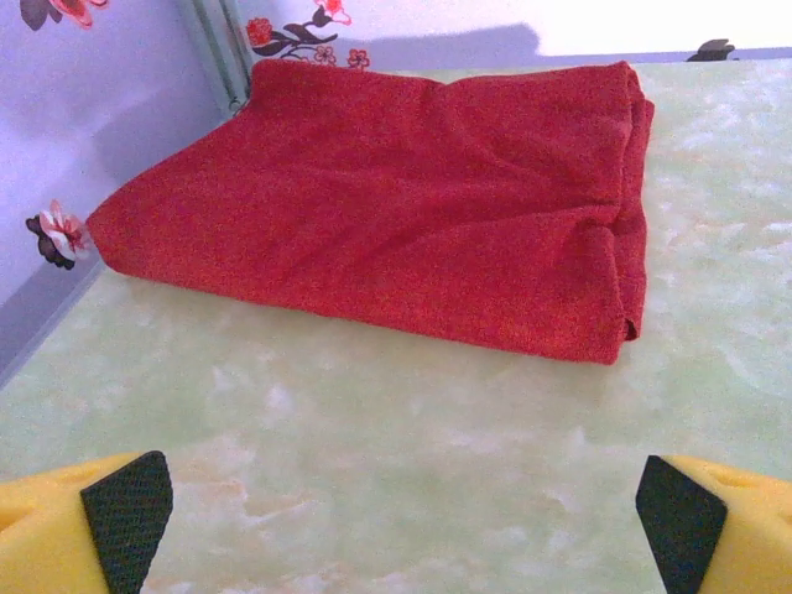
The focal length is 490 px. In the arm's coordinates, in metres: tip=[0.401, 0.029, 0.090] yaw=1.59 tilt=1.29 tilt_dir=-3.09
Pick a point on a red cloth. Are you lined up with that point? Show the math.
Red cloth: pixel (465, 210)
Going straight down, the gripper lands at: (428, 566)
Gap right in the picture: about 0.023 m
Gap up in the picture: about 0.138 m
Picture right, in the arm's axes = (cos(yaw), sin(yaw)) = (cos(1.59), sin(1.59)) = (-0.019, 1.000)
Picture up, in the arm's axes = (-sin(yaw), cos(yaw)) = (-1.000, -0.019)
Move = gap right * picture right + gap up * picture up = 0.023 * (-0.019, 1.000) + 0.138 * (-1.000, -0.019) = (-0.138, 0.020) m
Target = tip + move = (0.401, 0.029) + (-0.138, 0.020) = (0.263, 0.049) m
Distance to move = sqrt((-0.138)^2 + 0.020^2) = 0.139 m
Lined up (within 0.02 m)? 0.139 >= 0.02, so no
